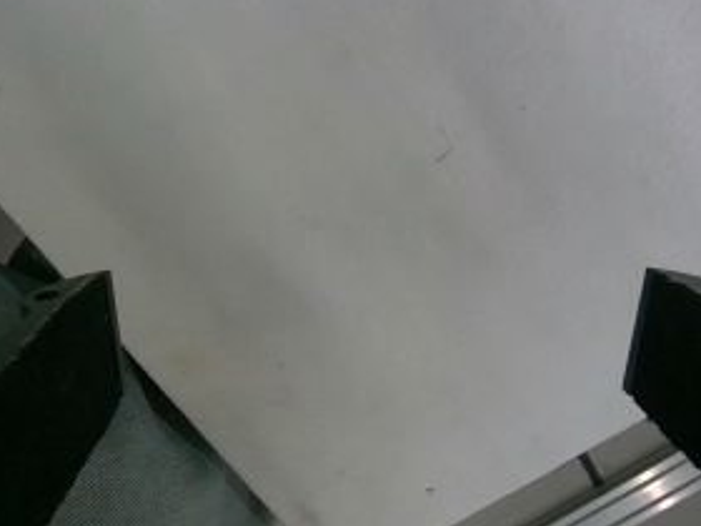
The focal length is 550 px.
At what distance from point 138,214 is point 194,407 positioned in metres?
0.05

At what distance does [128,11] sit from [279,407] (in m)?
0.10

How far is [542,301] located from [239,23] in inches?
4.09

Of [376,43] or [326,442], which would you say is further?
[326,442]

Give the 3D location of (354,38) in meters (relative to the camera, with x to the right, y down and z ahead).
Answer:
(0.001, -0.052, 0.126)

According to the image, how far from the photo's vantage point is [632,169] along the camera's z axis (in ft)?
0.47

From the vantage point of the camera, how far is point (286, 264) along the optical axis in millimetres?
137

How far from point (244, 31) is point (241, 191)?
36 mm

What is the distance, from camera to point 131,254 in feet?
0.43

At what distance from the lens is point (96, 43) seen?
119mm

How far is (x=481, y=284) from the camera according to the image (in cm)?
14.6

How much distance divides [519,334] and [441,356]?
22 millimetres

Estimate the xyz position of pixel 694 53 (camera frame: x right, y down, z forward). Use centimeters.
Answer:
(8.4, -5.1, 13.8)

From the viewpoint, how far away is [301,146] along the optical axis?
0.13 metres

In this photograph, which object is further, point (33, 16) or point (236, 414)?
point (236, 414)

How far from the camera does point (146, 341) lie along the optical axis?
13.8 cm

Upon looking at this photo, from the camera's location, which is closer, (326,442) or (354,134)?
(354,134)

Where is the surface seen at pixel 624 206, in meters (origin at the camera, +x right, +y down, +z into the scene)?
(0.071, -0.015, 0.146)

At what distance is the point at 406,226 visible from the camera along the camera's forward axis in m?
0.14

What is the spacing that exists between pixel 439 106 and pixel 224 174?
5.4cm

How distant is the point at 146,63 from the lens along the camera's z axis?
12.1cm
